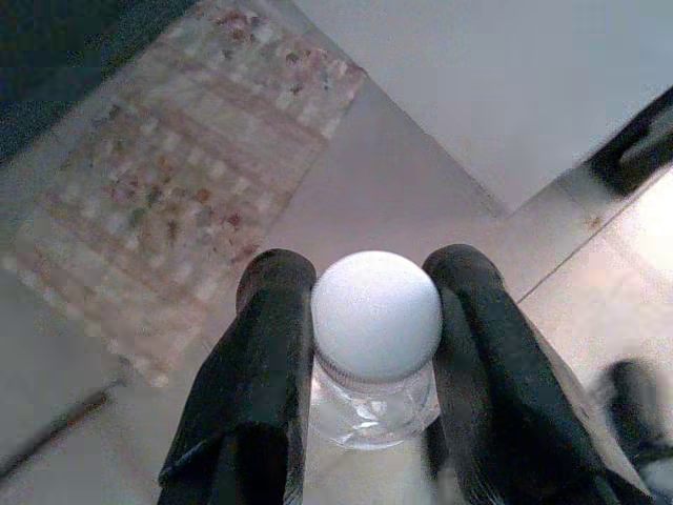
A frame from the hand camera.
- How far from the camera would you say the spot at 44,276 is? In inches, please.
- 27.8 inches.
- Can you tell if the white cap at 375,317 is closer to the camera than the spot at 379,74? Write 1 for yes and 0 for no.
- 1
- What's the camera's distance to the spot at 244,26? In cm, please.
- 74.0 centimeters.
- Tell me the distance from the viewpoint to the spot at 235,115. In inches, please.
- 28.2 inches.
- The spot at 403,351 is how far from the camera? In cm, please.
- 8.0 centimeters.
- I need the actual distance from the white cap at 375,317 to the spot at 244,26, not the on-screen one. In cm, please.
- 79.1 centimeters.
